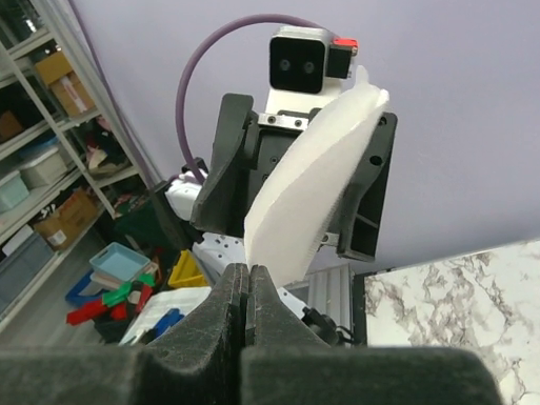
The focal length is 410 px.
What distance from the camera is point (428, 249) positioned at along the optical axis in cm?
85.3

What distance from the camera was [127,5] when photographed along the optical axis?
690mm

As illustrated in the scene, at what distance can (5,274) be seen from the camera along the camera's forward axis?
80.66 inches

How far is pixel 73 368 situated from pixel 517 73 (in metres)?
0.784

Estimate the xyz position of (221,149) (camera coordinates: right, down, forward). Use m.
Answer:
(-0.031, -0.033, 0.266)

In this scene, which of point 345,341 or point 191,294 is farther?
point 191,294

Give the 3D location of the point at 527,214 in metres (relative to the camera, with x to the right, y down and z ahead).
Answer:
(0.490, 0.022, 0.781)

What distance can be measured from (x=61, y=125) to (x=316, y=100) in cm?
253.2

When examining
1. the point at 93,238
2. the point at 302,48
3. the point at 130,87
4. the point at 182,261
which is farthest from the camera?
the point at 93,238

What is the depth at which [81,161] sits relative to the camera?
101.33 inches

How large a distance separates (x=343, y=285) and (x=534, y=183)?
0.406 metres

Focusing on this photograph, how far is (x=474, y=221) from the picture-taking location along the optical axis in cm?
80.5

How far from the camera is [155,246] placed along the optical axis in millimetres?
2759

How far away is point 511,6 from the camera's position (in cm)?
62.0

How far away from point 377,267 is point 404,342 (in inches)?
9.10

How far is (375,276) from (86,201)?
226.6 centimetres

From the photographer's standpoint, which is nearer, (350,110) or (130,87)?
(350,110)

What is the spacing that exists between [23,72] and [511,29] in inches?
100.12

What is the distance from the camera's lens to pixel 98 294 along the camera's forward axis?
2.836 m

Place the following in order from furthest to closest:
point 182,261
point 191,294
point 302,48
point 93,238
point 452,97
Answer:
point 93,238 > point 182,261 > point 191,294 > point 452,97 > point 302,48

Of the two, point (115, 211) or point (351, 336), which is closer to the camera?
point (351, 336)

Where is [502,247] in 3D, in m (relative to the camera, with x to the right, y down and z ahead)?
(0.438, 0.086, 0.772)

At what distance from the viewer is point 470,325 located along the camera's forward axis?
660 mm
